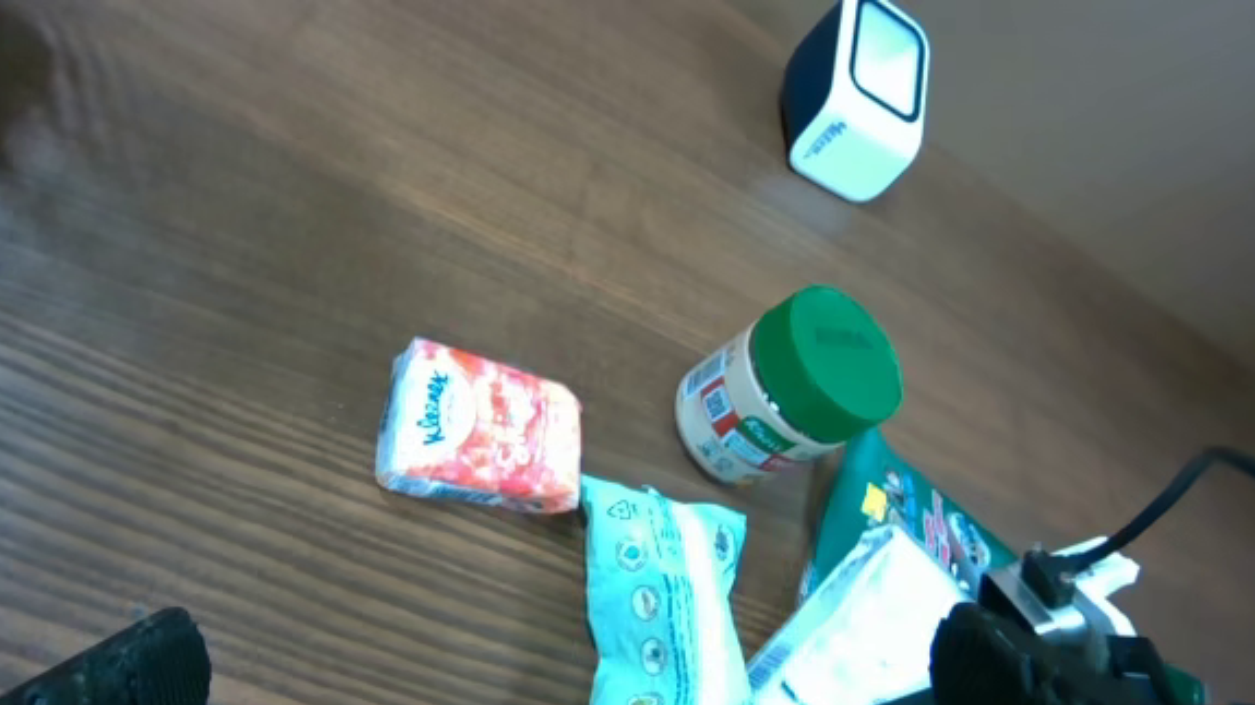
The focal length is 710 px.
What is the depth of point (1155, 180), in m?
0.68
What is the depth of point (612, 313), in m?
0.36
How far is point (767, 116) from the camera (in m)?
0.54
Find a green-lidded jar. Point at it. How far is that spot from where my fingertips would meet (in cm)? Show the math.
Where the fingertips would meet: pixel (566, 645), depth: about 9.5 cm
Green-lidded jar: pixel (797, 385), depth: about 28.4 cm
Ahead = object depth - fingertip depth = 28.4 - 9.5 = 18.9 cm
Right of the fingertips: about 9.1 cm
Down from the fingertips: about -3.7 cm
Total distance = sqrt(ahead^2 + right^2 + down^2) = sqrt(18.9^2 + 9.1^2 + (-3.7)^2) = 21.3 cm
